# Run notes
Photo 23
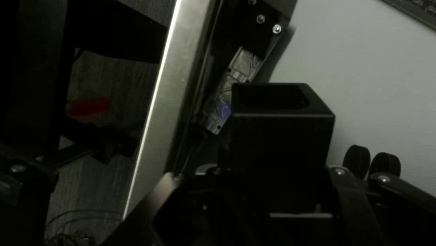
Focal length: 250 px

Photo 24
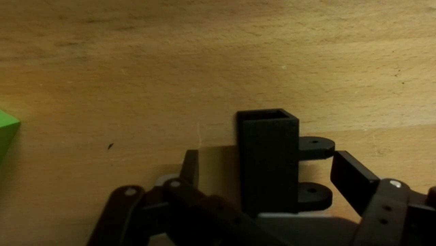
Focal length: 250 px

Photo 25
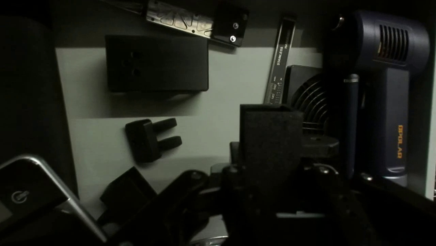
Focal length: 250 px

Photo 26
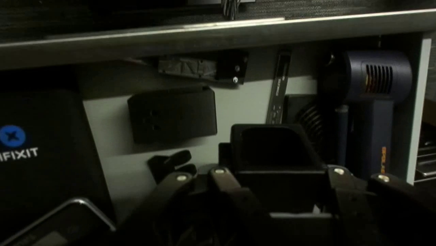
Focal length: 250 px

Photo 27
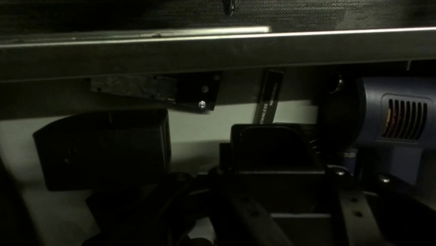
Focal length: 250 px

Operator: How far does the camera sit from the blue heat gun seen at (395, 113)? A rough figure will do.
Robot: 7 inches
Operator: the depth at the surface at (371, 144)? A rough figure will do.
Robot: 7 inches
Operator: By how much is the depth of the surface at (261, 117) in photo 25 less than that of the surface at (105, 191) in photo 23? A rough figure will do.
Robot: 43 inches
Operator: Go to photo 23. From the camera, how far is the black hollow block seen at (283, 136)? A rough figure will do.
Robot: 5 inches
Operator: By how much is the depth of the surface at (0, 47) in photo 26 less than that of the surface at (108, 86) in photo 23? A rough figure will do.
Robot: 36 inches
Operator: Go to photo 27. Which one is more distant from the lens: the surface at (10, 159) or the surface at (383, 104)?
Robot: The surface at (10, 159)
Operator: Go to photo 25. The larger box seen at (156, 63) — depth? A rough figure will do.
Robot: 8 inches
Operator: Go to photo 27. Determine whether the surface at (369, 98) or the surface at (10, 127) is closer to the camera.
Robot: The surface at (369, 98)
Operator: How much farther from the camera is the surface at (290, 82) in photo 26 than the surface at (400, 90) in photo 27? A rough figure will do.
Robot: 5 inches
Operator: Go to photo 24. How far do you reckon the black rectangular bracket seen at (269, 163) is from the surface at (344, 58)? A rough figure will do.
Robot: 3 inches
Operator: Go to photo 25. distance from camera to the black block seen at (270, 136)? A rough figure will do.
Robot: 6 inches
